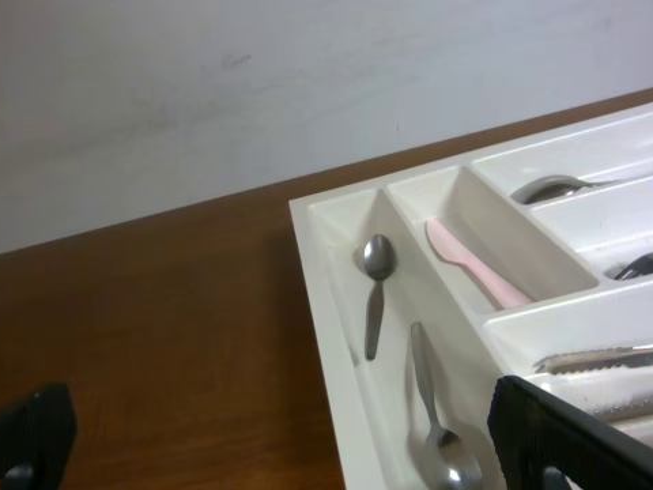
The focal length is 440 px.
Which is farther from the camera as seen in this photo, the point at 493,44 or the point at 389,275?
the point at 493,44

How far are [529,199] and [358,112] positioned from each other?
245 millimetres

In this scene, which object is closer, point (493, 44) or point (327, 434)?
point (327, 434)

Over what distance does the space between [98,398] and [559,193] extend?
0.44 m

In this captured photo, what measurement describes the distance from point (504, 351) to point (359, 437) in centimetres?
10.2

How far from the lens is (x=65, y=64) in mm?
505

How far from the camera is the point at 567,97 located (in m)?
0.60

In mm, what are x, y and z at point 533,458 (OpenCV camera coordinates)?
(38, 40, 85)

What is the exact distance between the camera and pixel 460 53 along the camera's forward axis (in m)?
0.56

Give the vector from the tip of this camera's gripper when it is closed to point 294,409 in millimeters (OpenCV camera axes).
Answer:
(-12, 77, 203)

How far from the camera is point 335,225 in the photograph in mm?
438

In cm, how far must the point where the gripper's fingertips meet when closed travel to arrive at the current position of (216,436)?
22.6

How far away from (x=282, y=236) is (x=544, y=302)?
284 mm

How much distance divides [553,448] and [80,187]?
636mm

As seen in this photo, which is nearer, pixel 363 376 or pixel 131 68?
pixel 363 376

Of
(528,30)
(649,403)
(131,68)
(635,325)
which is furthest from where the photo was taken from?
(528,30)

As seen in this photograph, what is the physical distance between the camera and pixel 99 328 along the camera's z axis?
1.358 ft

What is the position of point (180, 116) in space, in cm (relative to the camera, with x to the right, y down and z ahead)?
(-18.8, -16.5, 55.1)

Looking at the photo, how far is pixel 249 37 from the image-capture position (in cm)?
51.8

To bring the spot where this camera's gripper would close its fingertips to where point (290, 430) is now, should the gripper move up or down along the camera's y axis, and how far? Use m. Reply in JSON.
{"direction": "down", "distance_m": 0.086}

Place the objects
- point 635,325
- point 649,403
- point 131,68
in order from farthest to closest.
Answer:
1. point 131,68
2. point 635,325
3. point 649,403

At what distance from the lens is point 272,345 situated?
1.152ft

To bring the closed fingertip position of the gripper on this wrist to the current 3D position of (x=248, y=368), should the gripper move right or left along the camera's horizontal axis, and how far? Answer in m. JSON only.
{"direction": "left", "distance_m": 0.051}

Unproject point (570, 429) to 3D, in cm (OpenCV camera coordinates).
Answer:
(3.9, 3.0, 7.4)

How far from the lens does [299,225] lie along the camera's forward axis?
0.40 metres

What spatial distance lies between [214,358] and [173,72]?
363mm

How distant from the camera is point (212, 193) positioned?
60.8cm
